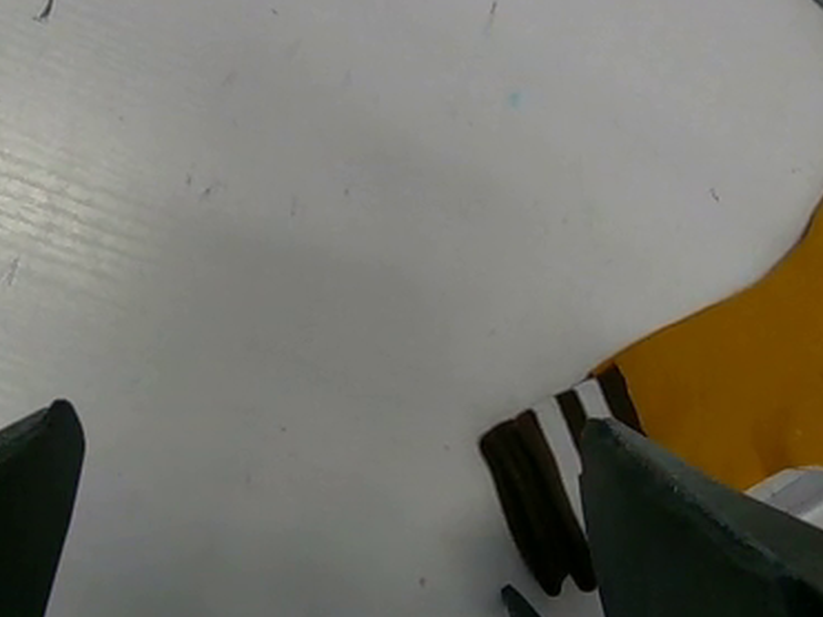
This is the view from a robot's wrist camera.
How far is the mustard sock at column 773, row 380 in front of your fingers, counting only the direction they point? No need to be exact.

15 cm along the approach axis.

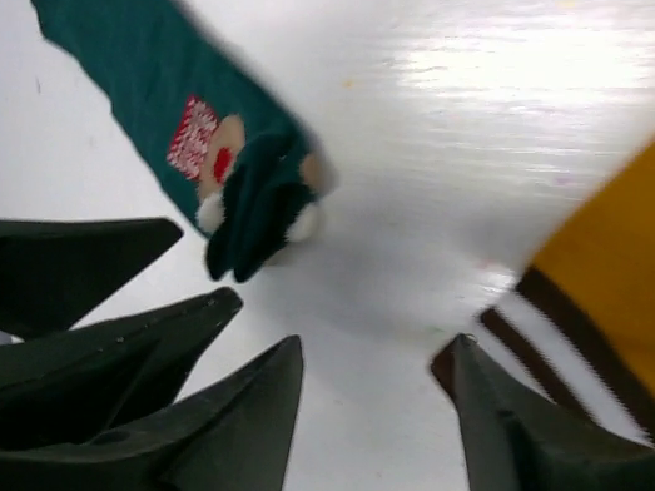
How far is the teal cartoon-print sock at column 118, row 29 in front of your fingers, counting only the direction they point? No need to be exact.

20 cm along the approach axis.

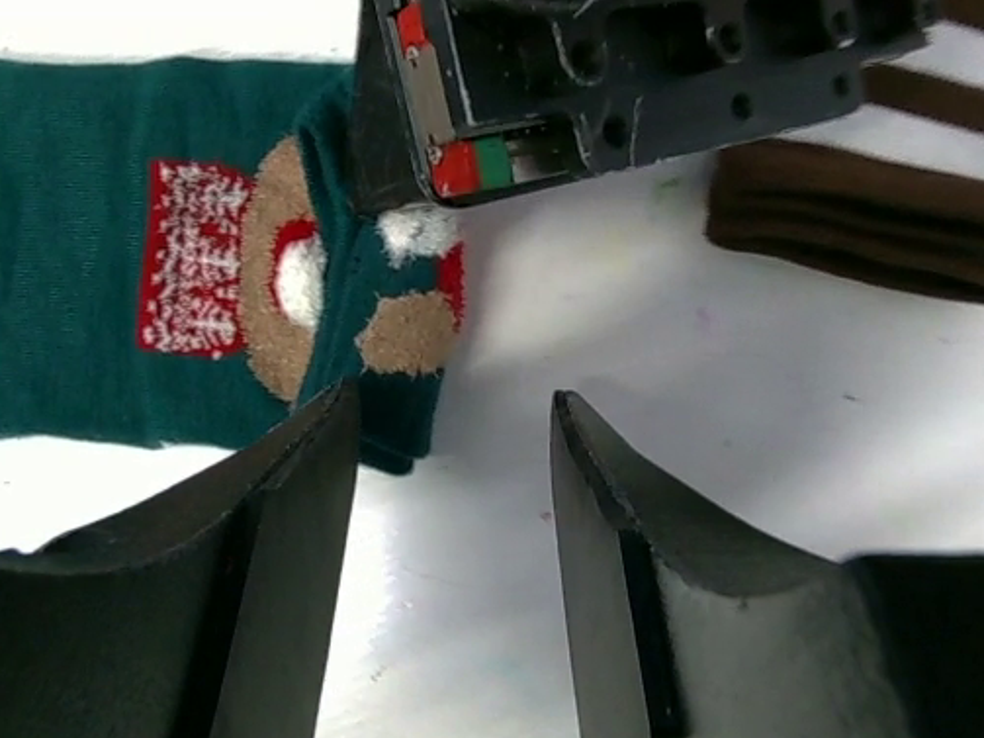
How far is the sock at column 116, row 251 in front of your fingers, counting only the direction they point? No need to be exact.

3 cm along the approach axis.

